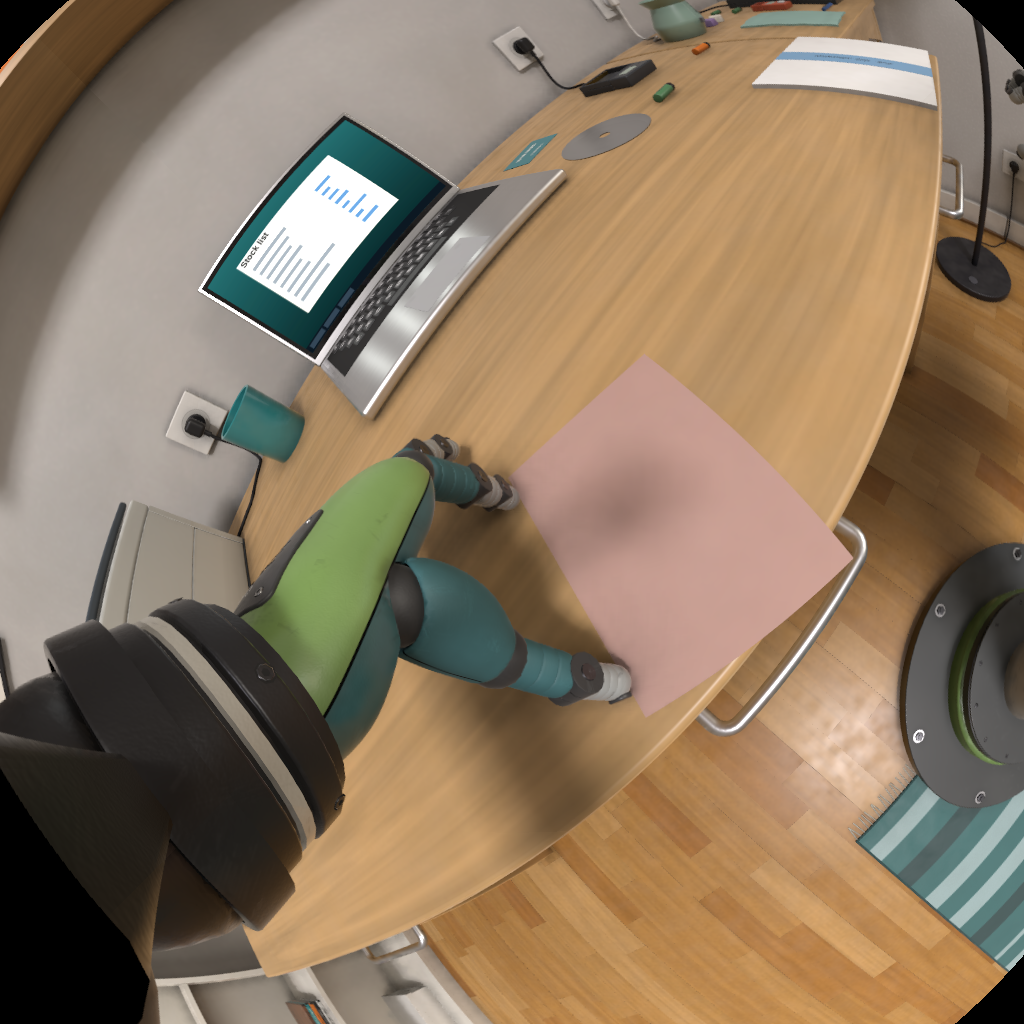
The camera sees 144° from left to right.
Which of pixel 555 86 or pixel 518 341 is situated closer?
pixel 518 341

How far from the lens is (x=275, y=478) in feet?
1.651

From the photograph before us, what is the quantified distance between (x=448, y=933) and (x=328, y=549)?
1583 millimetres

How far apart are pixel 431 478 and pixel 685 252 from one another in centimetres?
22.0

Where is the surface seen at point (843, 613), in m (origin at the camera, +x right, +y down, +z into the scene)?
(0.679, 0.208, 0.625)

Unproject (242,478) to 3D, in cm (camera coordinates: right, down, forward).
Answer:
(-46.9, -5.8, 60.3)

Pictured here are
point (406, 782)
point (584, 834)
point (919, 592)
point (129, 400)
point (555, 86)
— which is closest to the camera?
point (406, 782)

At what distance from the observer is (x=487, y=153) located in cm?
52.8

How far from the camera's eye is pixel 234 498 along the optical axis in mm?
609

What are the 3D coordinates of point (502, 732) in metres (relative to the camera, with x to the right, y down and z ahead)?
(-0.005, 0.110, 0.184)

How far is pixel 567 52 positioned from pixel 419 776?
1.127 meters

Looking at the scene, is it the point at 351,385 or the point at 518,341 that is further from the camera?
the point at 351,385

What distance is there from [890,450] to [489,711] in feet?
3.279

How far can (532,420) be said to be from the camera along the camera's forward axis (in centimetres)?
23.9

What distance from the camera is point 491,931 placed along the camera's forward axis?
2.504 ft

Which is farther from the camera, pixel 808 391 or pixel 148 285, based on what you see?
pixel 148 285

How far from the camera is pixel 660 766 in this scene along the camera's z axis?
746mm

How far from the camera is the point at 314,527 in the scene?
0.100 metres

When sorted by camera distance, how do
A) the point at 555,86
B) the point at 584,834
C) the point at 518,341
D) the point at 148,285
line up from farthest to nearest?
1. the point at 584,834
2. the point at 555,86
3. the point at 148,285
4. the point at 518,341

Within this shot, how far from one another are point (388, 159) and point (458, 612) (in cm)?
61.7

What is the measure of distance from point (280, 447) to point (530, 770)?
1.584ft

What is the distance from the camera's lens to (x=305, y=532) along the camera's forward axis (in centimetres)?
9.7

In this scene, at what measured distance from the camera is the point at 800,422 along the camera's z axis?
144mm
